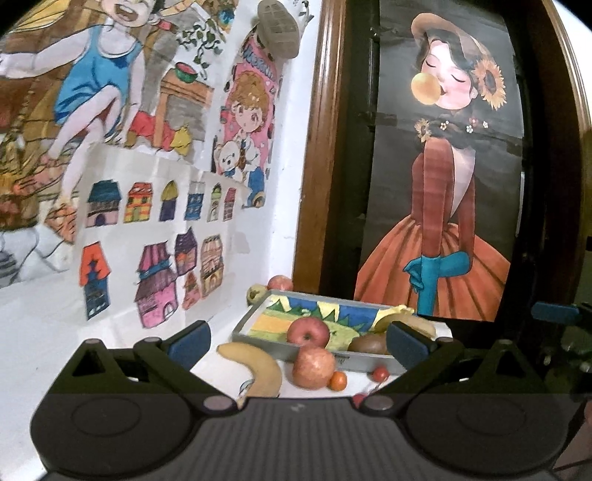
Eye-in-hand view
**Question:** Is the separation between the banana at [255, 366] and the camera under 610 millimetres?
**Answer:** yes

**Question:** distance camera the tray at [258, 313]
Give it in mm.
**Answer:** 584 millimetres

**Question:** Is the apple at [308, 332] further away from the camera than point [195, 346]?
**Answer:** yes

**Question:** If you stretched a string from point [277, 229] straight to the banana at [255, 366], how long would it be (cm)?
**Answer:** 45.4 centimetres

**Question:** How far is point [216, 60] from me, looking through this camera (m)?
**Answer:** 0.346 metres

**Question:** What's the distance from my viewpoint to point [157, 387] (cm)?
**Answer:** 6.1 centimetres

